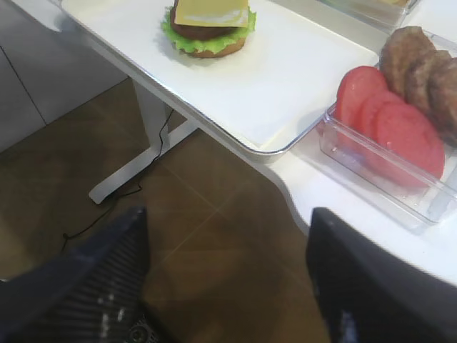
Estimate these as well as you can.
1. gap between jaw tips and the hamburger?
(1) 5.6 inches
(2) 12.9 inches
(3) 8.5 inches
2
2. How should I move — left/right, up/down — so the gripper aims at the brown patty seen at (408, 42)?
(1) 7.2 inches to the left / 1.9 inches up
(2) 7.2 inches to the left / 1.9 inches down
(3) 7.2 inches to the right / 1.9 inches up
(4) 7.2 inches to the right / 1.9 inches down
3
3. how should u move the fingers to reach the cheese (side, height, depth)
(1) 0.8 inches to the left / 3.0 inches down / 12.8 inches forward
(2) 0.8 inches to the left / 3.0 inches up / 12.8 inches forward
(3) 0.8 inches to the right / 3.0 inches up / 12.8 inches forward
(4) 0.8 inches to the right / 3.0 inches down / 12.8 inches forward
2
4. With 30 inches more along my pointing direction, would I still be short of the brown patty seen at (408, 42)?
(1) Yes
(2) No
2
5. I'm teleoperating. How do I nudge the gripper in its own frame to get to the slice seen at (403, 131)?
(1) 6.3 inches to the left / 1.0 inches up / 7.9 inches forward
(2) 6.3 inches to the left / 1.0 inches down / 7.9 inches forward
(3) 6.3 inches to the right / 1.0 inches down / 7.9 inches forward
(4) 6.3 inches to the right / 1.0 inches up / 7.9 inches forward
3
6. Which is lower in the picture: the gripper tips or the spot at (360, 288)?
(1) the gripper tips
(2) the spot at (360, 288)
2
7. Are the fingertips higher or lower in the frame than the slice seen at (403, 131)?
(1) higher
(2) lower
2
